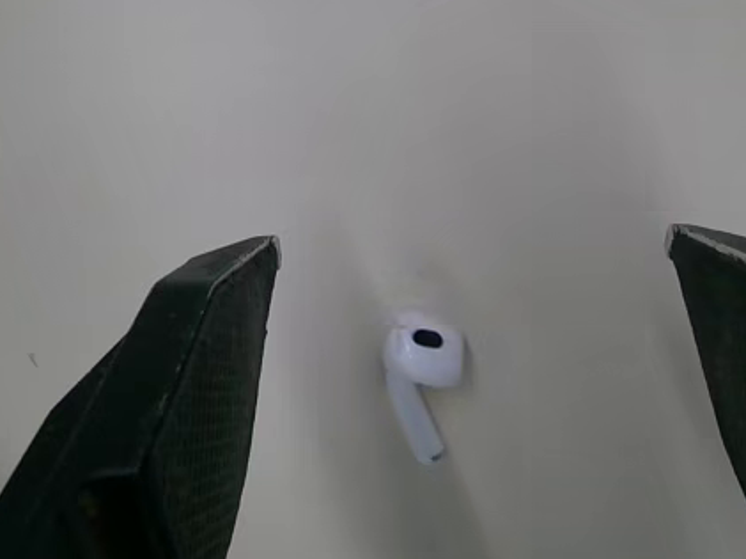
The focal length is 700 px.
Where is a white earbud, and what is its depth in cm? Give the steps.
Location: (424, 352)
Endpoints: (406, 435), (433, 317)
Size in the image = √((433 - 406)² + (435 - 317)²) = 121 px
Actual size ≈ 2.6 cm
Depth = focal length × actual size / size in the image = 700 × 2.6 / 121 = 15.0 cm
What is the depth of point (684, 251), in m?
0.102
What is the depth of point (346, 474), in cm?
14.9
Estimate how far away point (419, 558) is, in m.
0.148
